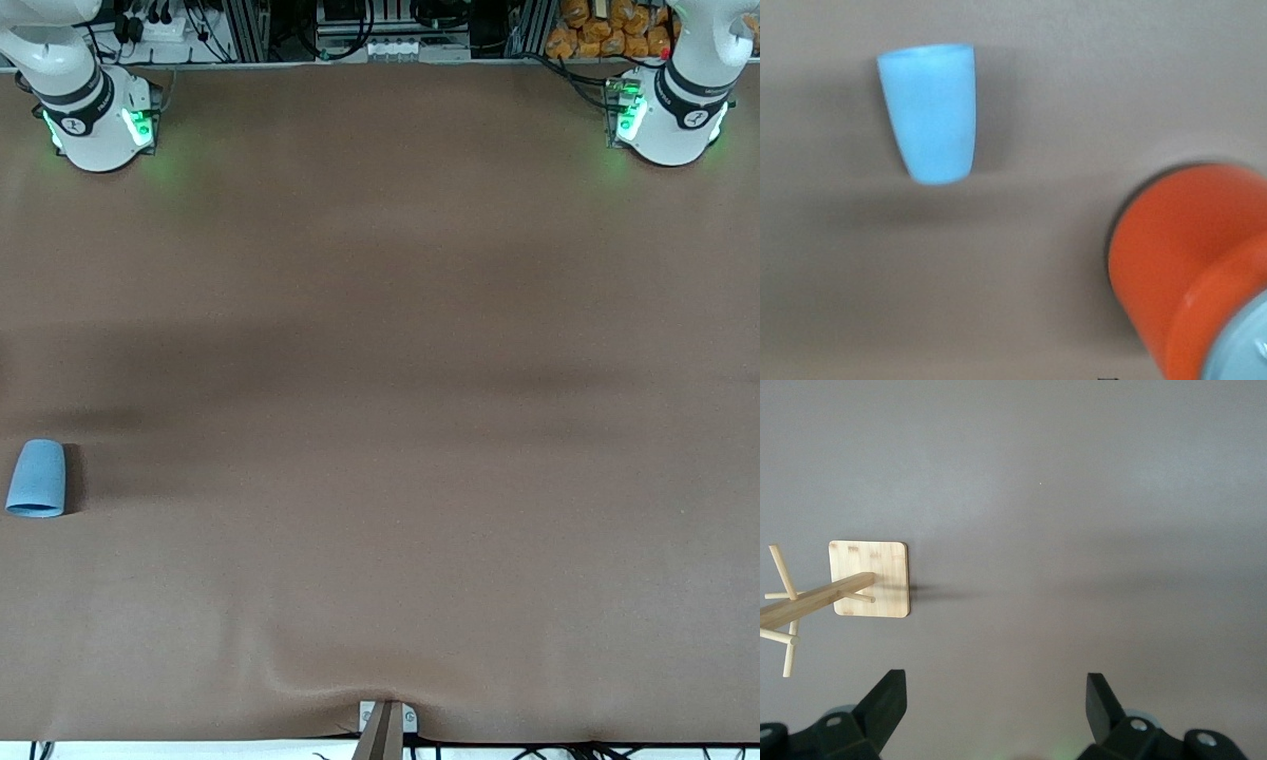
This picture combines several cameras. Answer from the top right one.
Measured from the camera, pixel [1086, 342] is 20 in away.
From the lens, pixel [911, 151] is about 15 in away.
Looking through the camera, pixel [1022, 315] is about 19 in away.
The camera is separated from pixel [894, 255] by 18 in.
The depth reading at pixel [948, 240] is 18 in.
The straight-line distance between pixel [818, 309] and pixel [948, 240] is 6 in.
